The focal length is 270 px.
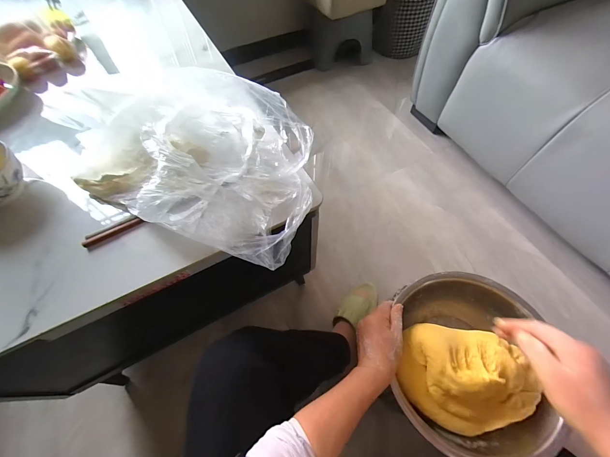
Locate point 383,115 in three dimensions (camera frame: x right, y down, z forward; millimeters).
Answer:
(327, -475, 1146)

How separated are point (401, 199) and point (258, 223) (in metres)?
0.691

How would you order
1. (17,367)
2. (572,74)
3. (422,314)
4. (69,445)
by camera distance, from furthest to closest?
(572,74)
(69,445)
(422,314)
(17,367)

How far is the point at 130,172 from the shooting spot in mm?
409

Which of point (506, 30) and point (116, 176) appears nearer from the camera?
point (116, 176)

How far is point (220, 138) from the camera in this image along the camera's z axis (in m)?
0.410

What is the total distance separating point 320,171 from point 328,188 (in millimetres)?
73

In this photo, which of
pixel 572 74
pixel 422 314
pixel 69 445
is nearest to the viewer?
pixel 422 314

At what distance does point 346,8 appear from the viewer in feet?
3.713

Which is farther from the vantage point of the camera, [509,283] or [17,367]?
[509,283]

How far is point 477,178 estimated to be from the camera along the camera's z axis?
97.9 cm

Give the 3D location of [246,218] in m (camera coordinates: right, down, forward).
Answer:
(-0.087, -0.015, 0.409)

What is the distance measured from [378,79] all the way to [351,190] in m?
0.671

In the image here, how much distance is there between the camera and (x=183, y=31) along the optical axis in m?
0.940

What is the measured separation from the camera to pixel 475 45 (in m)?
0.815

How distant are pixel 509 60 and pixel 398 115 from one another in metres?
0.451

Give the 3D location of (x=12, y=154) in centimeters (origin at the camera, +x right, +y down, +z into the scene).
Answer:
(-44.5, -11.2, 41.4)

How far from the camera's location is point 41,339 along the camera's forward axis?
0.329 meters

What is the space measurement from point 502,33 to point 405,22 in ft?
1.997

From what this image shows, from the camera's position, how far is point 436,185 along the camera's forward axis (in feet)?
3.192

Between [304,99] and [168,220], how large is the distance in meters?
1.062

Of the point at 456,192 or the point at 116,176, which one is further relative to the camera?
the point at 456,192

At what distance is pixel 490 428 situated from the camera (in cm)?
40.0
